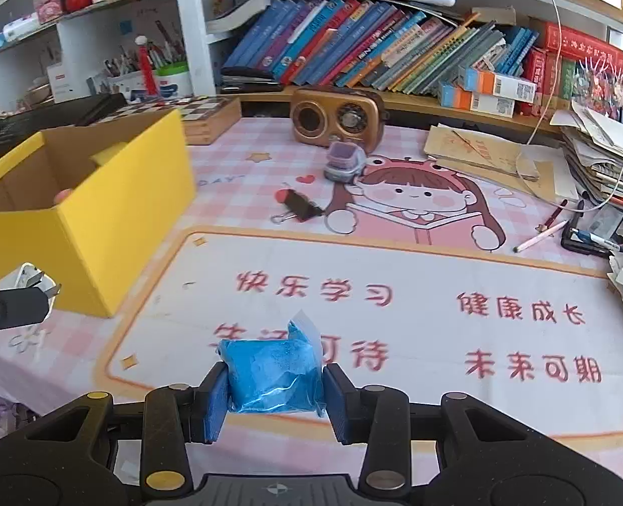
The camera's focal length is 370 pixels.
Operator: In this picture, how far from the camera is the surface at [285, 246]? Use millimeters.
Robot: 366 millimeters
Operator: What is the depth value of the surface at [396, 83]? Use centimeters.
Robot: 67.0 centimeters
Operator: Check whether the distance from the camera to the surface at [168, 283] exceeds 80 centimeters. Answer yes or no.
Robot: no
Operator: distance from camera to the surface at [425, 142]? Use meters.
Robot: 0.577 meters
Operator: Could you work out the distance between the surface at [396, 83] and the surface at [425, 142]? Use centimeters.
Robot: 17.7 centimeters
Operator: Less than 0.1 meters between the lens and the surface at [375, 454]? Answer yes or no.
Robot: yes
